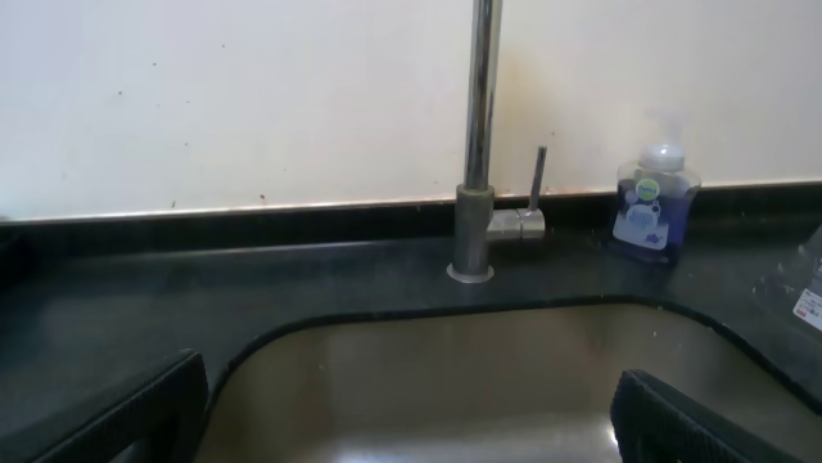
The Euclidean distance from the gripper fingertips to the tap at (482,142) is 29 centimetres.
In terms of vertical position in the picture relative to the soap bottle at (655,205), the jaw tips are further down.
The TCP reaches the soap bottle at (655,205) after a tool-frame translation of 24 centimetres to the right, 9 centimetres down and 32 centimetres forward.
